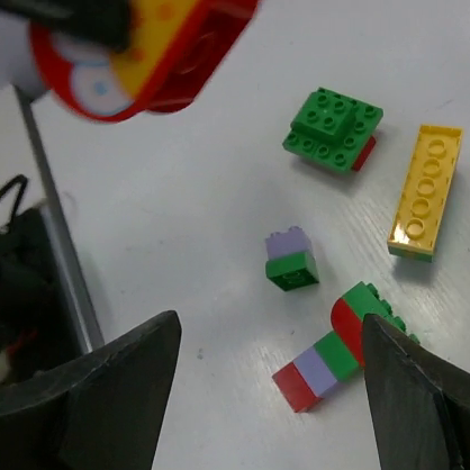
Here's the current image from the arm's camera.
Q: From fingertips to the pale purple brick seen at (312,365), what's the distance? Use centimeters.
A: I'd put it at 17.9 cm.
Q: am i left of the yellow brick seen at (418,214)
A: Yep.
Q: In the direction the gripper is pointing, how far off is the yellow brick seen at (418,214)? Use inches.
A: 5.7 in or so.
